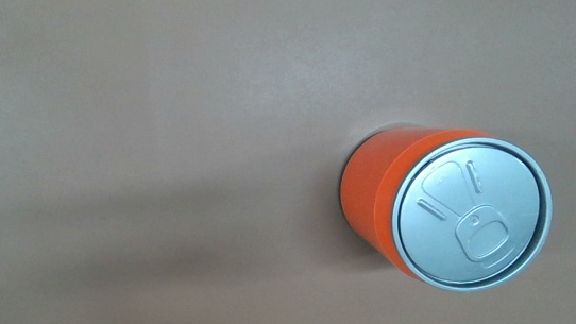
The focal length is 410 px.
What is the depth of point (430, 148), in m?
0.42
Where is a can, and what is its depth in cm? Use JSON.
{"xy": [452, 203], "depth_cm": 42.3}
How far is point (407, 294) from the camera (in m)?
0.66
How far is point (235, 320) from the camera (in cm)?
66.9
